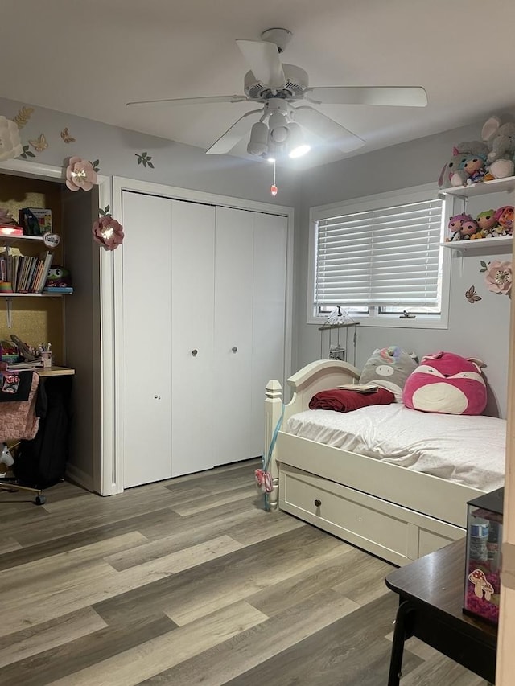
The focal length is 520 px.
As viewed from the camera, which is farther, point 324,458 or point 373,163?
point 373,163

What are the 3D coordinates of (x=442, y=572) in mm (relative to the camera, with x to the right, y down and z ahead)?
(428, 531, 1207)

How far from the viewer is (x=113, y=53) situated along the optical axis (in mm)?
2316

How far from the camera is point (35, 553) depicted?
104 inches

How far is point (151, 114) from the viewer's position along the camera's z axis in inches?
120

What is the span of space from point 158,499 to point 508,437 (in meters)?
3.00

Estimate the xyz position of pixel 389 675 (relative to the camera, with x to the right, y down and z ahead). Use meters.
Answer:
(0.30, 0.75, 1.17)

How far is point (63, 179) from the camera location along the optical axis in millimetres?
3139

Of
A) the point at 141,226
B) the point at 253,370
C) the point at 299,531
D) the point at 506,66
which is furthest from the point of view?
the point at 253,370

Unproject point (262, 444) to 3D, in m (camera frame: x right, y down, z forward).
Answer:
(0.04, 0.86, 4.41)

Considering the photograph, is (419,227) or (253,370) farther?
(253,370)

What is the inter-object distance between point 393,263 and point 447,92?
1.24 metres

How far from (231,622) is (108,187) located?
2.56 meters

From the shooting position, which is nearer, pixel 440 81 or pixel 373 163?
pixel 440 81

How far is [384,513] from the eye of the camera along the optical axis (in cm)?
256

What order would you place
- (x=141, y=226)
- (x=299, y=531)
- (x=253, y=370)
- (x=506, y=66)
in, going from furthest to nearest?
1. (x=253, y=370)
2. (x=141, y=226)
3. (x=299, y=531)
4. (x=506, y=66)

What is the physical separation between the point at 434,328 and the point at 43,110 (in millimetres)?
2722

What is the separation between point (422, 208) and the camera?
3.49 meters

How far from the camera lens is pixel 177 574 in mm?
2453

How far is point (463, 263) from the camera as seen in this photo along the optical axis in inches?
127

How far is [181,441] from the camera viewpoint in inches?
149

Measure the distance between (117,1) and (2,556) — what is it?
2.54 meters

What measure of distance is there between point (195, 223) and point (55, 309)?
121cm
